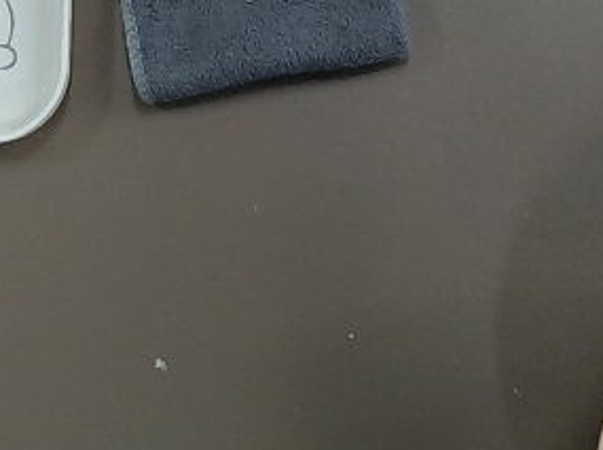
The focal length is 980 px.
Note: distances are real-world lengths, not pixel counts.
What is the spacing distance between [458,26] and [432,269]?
10.5 cm

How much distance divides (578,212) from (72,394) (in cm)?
23.1

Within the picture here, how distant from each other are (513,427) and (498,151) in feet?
0.373

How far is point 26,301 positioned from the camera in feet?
1.446

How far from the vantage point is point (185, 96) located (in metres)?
0.434

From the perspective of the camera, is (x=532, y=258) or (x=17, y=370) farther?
(x=17, y=370)

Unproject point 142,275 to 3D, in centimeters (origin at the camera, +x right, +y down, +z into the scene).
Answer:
(-7.0, 2.2, 43.4)

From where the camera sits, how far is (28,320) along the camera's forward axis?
44.0cm

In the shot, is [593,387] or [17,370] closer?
[593,387]

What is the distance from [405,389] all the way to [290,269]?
0.069 m

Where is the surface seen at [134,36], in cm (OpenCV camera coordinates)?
(-7.4, -8.4, 42.8)

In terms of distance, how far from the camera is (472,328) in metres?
0.413

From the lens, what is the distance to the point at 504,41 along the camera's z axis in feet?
1.367

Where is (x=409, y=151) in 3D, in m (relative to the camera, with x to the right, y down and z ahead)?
(0.046, -0.032, 0.420)

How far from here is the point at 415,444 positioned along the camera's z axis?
0.414m

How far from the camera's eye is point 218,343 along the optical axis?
1.404 feet

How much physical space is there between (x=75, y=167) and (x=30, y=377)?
94mm

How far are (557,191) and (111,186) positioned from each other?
19.4 centimetres

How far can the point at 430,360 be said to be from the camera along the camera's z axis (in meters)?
0.415

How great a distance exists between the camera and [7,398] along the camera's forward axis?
0.439 m
